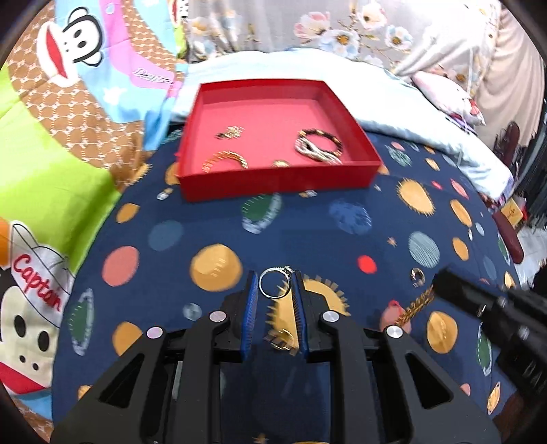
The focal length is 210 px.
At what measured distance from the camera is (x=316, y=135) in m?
0.314

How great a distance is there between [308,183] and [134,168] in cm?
27.0

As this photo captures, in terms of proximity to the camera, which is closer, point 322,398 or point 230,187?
point 322,398

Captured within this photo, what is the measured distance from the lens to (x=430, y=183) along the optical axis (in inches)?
11.45

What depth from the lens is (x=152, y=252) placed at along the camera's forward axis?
188 mm

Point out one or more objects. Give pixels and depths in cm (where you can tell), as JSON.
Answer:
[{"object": "pale blue blanket", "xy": [410, 113], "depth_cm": 47.2}, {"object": "red tray", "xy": [273, 179], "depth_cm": 22.5}, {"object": "gold hoop earring", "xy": [416, 276]}, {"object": "cloth", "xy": [307, 232], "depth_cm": 21.4}, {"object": "cartoon monkey quilt", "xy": [68, 119]}, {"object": "silver ring", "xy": [274, 284]}]

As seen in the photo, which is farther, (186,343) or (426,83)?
(426,83)

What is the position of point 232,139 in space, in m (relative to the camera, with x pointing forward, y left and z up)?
(0.296, 0.061, 0.124)

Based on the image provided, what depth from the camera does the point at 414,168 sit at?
31.7cm

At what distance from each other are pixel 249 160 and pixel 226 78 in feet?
1.334

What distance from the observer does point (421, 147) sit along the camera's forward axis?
1.269 feet

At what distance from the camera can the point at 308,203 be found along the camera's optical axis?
24.0 cm

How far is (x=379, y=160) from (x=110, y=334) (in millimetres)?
349

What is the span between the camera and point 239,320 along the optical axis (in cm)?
7.9

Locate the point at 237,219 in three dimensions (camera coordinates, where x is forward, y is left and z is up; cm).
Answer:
(22.1, 3.9, 0.3)

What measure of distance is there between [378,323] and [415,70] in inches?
51.65

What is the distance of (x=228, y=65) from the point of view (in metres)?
0.647

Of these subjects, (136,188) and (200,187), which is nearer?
(200,187)
